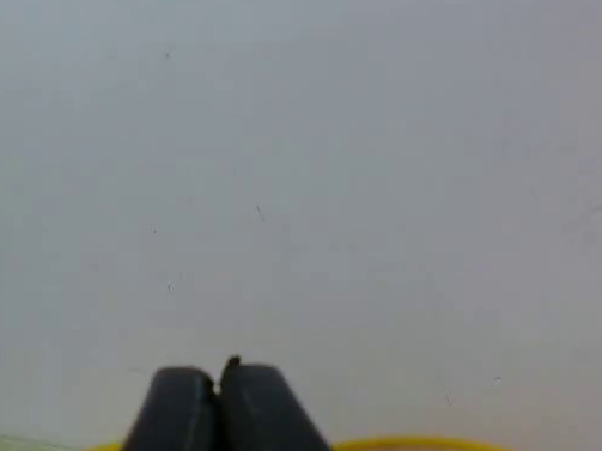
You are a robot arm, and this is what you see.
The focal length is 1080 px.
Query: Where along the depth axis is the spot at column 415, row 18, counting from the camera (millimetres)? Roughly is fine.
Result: 712
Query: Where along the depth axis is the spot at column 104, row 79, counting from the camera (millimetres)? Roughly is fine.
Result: 857
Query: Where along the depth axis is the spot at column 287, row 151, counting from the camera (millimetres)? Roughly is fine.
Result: 791
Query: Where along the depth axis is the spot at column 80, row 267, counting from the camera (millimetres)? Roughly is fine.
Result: 936
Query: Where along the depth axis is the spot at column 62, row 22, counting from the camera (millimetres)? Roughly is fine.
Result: 861
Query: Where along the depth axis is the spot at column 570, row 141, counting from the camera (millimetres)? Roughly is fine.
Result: 688
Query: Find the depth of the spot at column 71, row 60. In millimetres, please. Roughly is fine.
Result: 869
